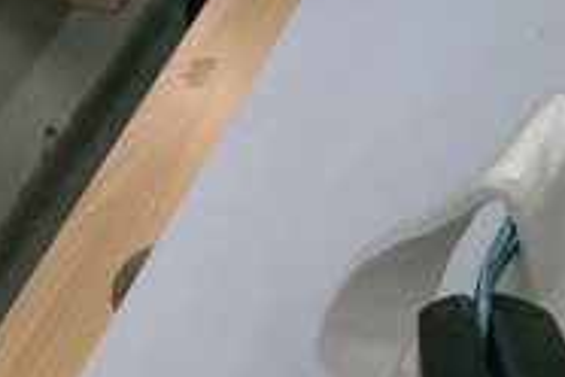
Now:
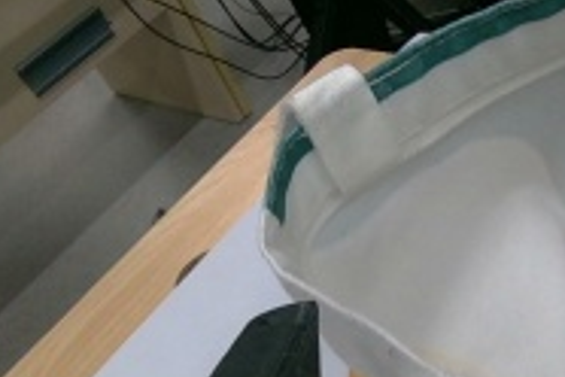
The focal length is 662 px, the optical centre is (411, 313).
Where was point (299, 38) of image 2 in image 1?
out of view
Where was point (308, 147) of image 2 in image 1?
moved
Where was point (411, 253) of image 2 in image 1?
hidden
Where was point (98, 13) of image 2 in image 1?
out of view
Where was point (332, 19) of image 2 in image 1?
out of view
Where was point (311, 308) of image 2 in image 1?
on the gripper
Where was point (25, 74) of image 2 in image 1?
out of view
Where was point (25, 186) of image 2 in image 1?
out of view
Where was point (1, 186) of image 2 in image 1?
out of view
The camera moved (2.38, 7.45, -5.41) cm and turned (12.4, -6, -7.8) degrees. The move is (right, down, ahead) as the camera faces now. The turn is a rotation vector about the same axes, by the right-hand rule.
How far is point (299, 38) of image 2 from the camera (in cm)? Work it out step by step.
Same point in image 1: out of view, so can't triangulate
Depth ≈ 169.6 cm
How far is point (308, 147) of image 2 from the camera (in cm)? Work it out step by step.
Same point in image 1: it moved, so can't triangulate
Depth ≈ 19.2 cm
